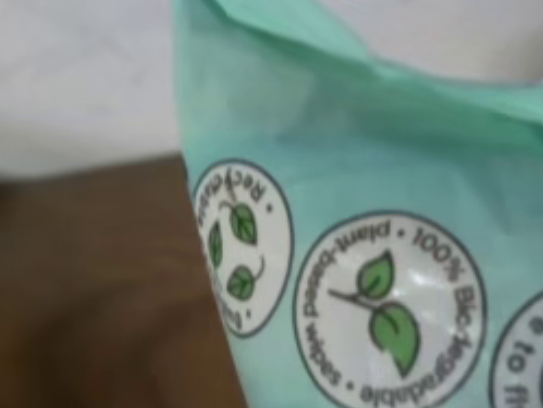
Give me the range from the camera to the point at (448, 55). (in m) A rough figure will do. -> about 0.23m
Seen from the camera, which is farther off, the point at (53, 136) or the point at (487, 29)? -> the point at (53, 136)
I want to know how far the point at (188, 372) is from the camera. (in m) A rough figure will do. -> about 0.31m
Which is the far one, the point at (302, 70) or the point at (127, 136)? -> the point at (127, 136)
